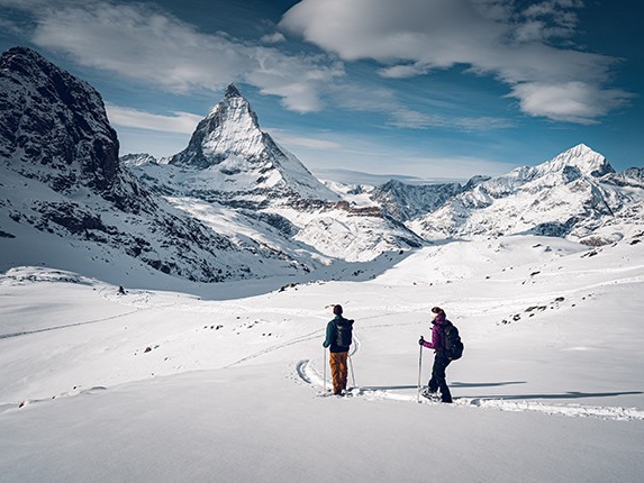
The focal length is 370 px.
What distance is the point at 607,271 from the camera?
100ft

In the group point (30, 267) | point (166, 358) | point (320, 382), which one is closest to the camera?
point (320, 382)

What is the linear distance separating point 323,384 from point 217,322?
19357 millimetres

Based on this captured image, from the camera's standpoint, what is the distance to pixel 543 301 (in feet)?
83.8

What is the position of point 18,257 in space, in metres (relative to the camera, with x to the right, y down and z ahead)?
(-62.01, 3.33, 77.82)

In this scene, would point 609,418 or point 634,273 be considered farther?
point 634,273

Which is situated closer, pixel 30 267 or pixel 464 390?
pixel 464 390

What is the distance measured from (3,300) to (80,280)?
3097 cm

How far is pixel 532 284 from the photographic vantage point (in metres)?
32.3

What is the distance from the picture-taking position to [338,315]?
1066 cm

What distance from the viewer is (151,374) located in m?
20.7

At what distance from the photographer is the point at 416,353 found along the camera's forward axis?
16.7 m

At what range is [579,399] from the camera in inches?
321

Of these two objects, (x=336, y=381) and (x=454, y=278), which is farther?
(x=454, y=278)

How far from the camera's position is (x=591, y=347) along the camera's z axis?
47.6ft

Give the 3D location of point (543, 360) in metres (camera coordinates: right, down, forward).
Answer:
(8.05, 4.31, 13.05)

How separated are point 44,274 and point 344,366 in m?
77.5

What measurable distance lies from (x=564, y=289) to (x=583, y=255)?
15160 millimetres

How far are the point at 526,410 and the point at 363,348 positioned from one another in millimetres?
11562

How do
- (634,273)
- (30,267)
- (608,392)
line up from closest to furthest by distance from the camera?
(608,392), (634,273), (30,267)

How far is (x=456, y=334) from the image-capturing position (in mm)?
9324

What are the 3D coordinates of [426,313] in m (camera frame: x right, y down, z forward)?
(8.02, 5.54, 27.82)

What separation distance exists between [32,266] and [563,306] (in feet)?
293
